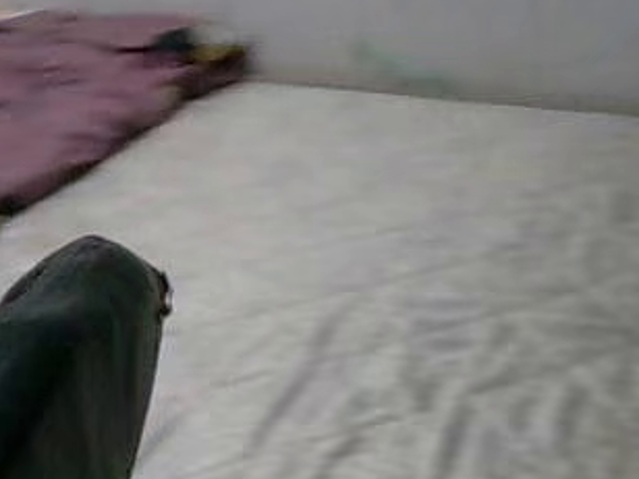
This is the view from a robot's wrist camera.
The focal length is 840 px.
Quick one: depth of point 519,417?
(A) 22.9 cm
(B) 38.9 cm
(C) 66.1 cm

(C) 66.1 cm

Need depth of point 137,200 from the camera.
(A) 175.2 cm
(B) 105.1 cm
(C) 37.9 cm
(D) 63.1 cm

(B) 105.1 cm

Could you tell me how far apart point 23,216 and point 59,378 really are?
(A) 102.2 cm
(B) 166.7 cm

(A) 102.2 cm

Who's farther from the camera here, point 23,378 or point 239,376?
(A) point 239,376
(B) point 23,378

(A) point 239,376

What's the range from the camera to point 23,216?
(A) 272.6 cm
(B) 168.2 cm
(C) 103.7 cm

(C) 103.7 cm

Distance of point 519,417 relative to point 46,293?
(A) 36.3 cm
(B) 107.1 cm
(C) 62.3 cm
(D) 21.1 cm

(C) 62.3 cm

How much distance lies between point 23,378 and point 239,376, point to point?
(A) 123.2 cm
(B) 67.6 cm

(B) 67.6 cm

